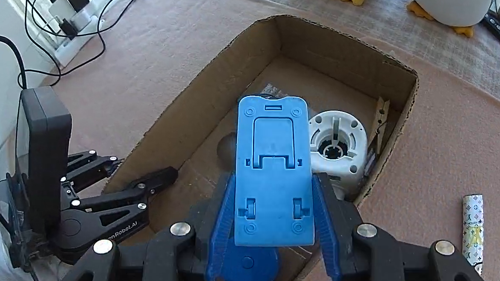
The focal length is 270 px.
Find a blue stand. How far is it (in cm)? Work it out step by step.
Pixel: (272, 165)
Endpoints: (236, 171), (311, 170)
Span in pixels = √((311 - 236)² + (171 - 170)²) = 75 px
True span ≈ 3.4 cm
Depth = focal length × true span / span in pixels = 270 × 3.4 / 75 = 12.2 cm
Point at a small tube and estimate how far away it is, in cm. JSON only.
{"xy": [473, 223], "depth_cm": 17.0}
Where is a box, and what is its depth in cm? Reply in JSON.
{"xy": [394, 89], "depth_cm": 22.5}
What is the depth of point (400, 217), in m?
0.20
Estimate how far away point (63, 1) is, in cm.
37.3
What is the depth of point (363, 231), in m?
0.07
